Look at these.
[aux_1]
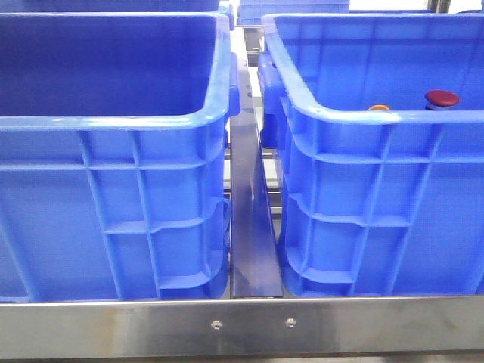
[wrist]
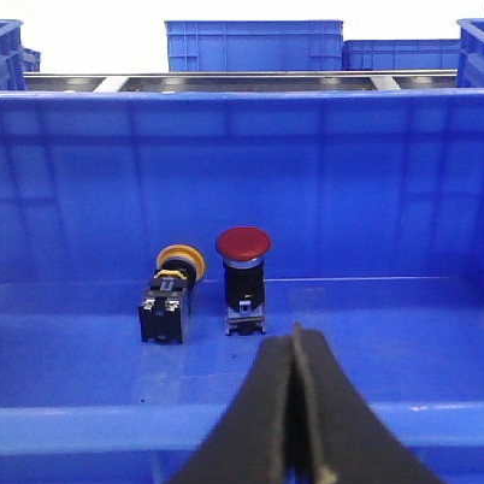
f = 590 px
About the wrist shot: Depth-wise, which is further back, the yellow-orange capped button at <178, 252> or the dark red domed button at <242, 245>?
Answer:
The yellow-orange capped button.
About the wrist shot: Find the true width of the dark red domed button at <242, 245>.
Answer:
3.7 cm.
